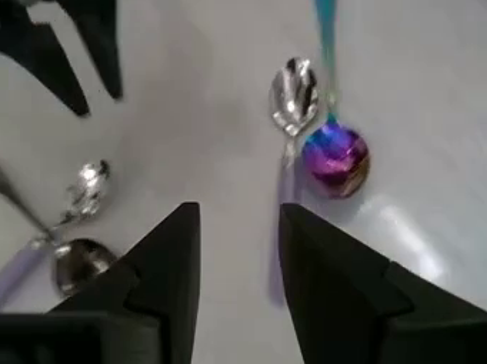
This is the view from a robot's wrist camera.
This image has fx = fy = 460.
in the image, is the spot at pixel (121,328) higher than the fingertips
No.
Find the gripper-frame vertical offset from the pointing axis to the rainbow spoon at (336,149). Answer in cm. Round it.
The up/down move of the end effector in its own frame that lines it up with the rainbow spoon at (336,149) is 5 cm down.
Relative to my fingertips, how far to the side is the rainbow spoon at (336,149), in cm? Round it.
Roughly 7 cm right for the rainbow spoon at (336,149).
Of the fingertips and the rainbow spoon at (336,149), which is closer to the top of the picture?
The rainbow spoon at (336,149) is nearer the top of the picture than the fingertips.
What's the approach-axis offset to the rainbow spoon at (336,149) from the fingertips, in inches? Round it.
Roughly 7 in ahead of the tips.
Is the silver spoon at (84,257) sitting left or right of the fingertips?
My answer: left.
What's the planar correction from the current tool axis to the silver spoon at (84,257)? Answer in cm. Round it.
The alignment correction needed for the silver spoon at (84,257) in the gripper's frame is 9 cm left and 13 cm down.
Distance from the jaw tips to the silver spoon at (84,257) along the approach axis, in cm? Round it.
17 cm in the pointing direction.
